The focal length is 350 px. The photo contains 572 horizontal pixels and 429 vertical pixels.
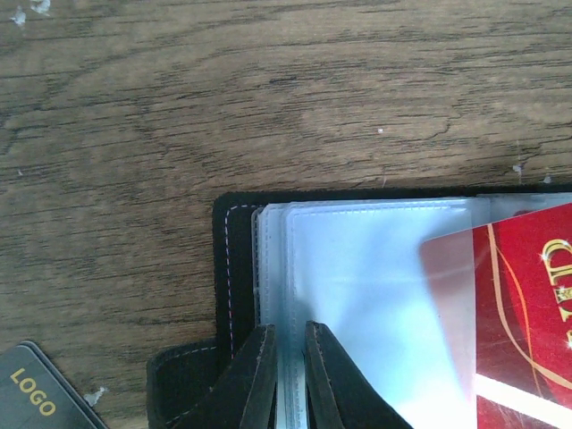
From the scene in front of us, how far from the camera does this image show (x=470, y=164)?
4.35 inches

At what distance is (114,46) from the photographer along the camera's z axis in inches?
3.74

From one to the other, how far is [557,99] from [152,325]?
0.146 metres

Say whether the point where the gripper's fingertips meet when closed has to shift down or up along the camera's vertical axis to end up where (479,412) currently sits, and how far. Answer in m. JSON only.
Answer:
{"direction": "down", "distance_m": 0.022}

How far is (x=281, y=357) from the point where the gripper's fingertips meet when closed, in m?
0.007

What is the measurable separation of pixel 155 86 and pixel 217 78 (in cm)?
1.7

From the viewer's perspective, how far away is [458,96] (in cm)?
10.9

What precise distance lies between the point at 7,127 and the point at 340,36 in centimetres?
9.6

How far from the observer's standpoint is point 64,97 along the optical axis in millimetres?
94

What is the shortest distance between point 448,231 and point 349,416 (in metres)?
0.066

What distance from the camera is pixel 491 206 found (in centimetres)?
10.5

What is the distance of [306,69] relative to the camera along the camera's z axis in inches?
4.02

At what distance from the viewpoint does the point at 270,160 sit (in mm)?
102

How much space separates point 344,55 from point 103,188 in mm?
79

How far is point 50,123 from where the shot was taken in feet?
0.307

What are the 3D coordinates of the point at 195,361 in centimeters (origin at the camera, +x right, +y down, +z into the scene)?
(-2.7, 4.1, 10.0)

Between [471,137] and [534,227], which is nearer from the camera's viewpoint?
[534,227]

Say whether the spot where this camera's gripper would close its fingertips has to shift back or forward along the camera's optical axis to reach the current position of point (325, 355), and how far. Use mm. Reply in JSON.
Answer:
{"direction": "back", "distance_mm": 22}

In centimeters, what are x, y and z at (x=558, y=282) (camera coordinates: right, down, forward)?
(6.8, 1.7, 8.8)

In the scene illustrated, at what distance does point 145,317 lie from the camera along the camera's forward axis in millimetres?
99

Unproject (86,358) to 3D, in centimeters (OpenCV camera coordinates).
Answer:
(-5.7, 4.0, 9.7)

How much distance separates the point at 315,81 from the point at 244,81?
0.021 m

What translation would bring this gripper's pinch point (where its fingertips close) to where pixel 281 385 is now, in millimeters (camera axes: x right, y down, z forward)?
(-3, 13, 5)
